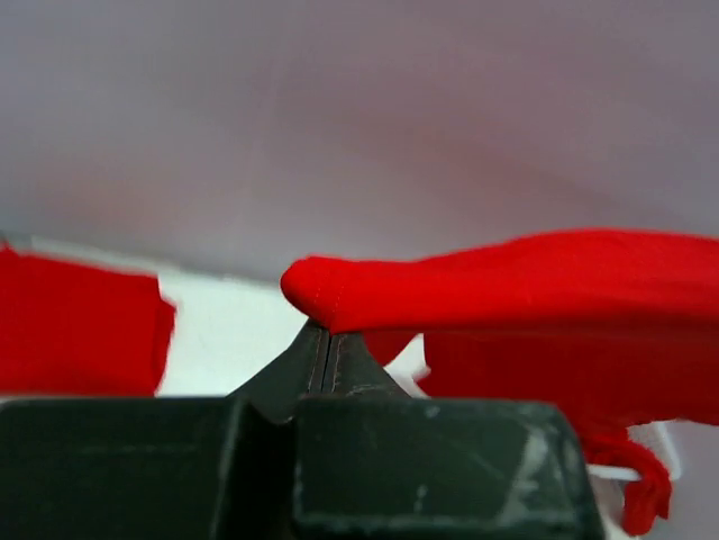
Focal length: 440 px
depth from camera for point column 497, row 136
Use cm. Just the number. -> 61.0
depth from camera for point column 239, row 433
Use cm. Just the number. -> 4.2
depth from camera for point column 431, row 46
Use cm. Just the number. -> 51.3
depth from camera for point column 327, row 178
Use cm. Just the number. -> 64.6
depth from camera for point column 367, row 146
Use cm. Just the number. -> 61.0
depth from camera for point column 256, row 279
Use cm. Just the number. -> 81.1
